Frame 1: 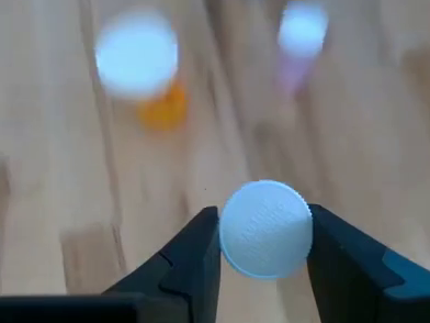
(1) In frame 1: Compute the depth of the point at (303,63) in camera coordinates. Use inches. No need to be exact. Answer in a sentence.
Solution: The point at (303,63) has a depth from the camera of 9 inches.
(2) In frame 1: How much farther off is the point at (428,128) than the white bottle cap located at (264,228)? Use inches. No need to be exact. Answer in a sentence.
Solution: The offset in depth of the point at (428,128) relative to the white bottle cap located at (264,228) is 6 inches.
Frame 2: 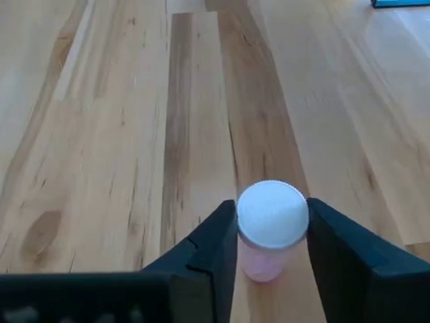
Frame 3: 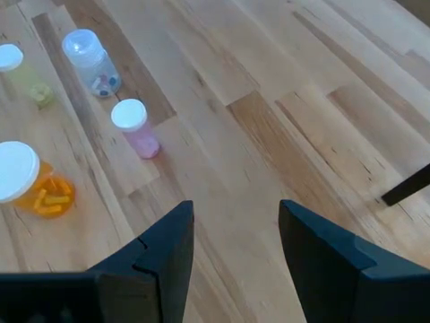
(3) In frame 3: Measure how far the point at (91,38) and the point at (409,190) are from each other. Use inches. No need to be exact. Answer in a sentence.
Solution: The real-world distance between the point at (91,38) and the point at (409,190) is approximately 11 inches.
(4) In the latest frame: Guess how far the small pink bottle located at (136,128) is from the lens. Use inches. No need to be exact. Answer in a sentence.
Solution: The small pink bottle located at (136,128) sits 9 inches from the camera.
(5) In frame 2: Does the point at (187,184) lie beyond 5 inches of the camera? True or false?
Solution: true
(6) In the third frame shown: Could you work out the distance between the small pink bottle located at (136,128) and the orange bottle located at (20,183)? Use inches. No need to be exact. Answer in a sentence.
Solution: In the real scene, the small pink bottle located at (136,128) and the orange bottle located at (20,183) are separated by 3 inches, point to point.
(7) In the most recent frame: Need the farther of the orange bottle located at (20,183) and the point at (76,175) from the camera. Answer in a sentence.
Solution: Comparing how far the orange bottle located at (20,183) and the point at (76,175) are from the camera, the farther is the point at (76,175).
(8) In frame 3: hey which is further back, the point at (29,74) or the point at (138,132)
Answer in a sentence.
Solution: Measured from the camera, the farther of the point at (29,74) and the point at (138,132) is the point at (29,74).
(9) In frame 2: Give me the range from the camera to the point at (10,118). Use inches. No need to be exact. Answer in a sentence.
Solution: The distance between the lens and the point at (10,118) is 9 inches.
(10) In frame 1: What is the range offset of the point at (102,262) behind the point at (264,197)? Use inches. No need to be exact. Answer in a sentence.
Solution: The extra depth of the point at (102,262) over the point at (264,197) is 5 inches.
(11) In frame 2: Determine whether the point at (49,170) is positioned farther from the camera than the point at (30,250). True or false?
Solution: true
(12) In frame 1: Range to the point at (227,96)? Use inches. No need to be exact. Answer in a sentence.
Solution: The distance from the camera to the point at (227,96) is 10 inches.
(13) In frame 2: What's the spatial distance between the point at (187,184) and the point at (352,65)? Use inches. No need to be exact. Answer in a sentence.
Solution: The vector from the point at (187,184) to the point at (352,65) has a length of 7 inches.
